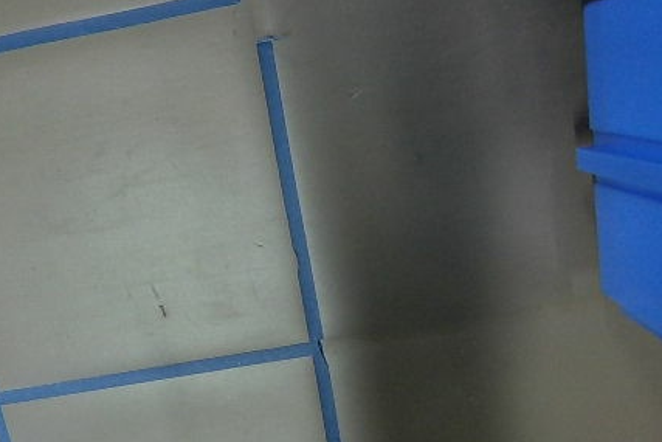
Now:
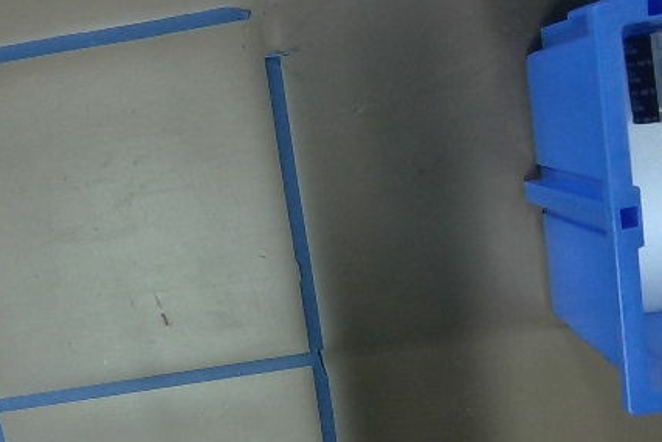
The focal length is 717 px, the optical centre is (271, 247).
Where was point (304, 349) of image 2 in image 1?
[304, 339]
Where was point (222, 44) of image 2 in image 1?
[213, 29]
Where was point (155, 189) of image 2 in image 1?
[150, 180]
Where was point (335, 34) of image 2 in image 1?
[329, 17]
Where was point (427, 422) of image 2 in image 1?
[430, 411]
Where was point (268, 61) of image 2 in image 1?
[260, 46]
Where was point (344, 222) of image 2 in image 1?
[342, 209]
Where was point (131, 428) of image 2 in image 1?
[132, 420]
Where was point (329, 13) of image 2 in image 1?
out of view
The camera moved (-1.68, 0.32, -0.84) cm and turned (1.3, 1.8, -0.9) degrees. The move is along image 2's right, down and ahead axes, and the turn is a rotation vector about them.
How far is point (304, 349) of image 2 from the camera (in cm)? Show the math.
In image 1: (304, 339)
Lens distortion: small
Without the rotation = (304, 339) rotated by (-1.3, -1.8, 0.9) degrees = (280, 356)
Shift in x = 280 - 304 = -24 px
Pixels from centre = 280 - 271 = 9 px
Depth = (focal length * move right - pixels from centre * move ahead) / shift = (717 * (-1.68) - 9 * (-0.84)) / (-24) = (-1204.56 - (-7.56)) / (-24) = -1197 / (-24) = 49.9 cm
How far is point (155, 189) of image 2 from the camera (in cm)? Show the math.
In image 1: (150, 180)
Lens distortion: small
Without the rotation = (150, 180) rotated by (-1.3, -1.8, 0.9) degrees = (128, 194)
Shift in x = 128 - 155 = -27 px
Pixels from centre = 128 - 271 = -143 px
Depth = (focal length * move right - pixels from centre * move ahead) / shift = (717 * (-1.68) - (-143) * (-0.84)) / (-27) = (-1204.56 - 120.12) / (-27) = -1324.68 / (-27) = 49.1 cm
